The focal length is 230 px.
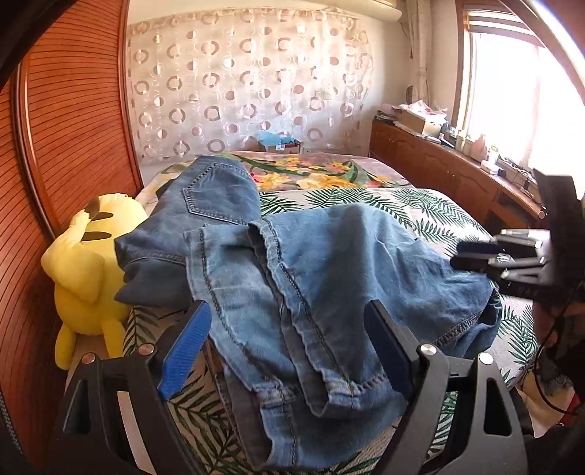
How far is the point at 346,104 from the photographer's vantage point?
5.861ft

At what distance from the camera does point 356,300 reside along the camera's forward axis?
17.6cm

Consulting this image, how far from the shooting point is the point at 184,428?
127 millimetres

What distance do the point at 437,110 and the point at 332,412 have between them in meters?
2.339

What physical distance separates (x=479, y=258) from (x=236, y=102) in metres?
2.005

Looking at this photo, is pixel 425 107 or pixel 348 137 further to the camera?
pixel 348 137

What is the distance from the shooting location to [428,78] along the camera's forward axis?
1.392m

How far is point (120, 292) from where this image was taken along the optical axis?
0.549ft

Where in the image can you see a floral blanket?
(310,172)

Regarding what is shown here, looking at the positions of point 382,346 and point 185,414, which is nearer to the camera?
point 382,346

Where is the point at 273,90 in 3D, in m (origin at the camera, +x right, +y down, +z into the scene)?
(-0.120, -1.362, 1.623)

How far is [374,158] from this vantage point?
207.7 centimetres

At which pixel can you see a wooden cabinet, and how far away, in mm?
(438, 164), 1332 mm

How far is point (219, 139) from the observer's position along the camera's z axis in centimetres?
177.3

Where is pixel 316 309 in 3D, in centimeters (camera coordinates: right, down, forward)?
(2.4, 5.1, 17.9)

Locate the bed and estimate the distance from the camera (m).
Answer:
(438, 215), 0.403 m

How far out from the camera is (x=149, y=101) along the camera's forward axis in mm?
1359

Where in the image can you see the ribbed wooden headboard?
[73, 109]

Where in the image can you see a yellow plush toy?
(87, 255)

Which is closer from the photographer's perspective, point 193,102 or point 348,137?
point 193,102

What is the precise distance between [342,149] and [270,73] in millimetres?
1024

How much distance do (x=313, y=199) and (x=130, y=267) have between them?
1.093ft
